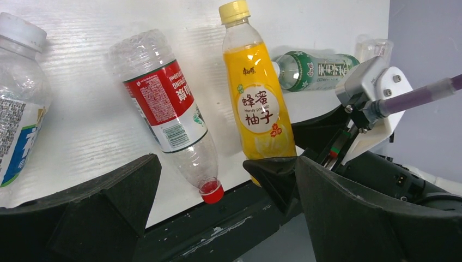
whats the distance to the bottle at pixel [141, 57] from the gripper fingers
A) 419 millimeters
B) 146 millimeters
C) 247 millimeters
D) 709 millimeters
B
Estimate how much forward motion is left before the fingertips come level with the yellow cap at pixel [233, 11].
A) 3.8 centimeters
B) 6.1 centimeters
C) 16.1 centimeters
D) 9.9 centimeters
C
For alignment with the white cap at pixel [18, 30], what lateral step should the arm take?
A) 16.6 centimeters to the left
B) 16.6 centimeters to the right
A
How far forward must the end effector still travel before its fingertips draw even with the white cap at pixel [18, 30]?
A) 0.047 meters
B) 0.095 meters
B
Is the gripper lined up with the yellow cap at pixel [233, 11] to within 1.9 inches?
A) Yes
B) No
A
